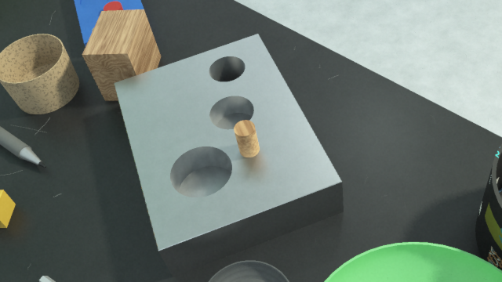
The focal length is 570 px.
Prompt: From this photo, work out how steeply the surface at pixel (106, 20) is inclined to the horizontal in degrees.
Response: 0°

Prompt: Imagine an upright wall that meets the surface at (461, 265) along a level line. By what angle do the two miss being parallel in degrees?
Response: 34°

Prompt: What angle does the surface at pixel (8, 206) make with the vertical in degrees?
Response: 0°

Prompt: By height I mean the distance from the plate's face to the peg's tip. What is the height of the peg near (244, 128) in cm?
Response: 2.8 centimeters

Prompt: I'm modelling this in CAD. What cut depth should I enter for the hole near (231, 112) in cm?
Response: 2.3 centimeters

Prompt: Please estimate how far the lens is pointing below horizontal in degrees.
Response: 50°

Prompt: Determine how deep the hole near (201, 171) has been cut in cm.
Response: 2.8 centimeters

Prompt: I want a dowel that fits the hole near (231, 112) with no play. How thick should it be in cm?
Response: 4.0 centimeters

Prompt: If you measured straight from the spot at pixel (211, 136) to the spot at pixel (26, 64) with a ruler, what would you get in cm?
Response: 27.3 centimeters

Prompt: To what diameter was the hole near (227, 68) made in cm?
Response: 3.5 centimeters

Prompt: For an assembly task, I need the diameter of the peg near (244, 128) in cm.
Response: 1.7 centimeters

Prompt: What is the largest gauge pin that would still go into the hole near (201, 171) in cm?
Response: 5.3 centimeters

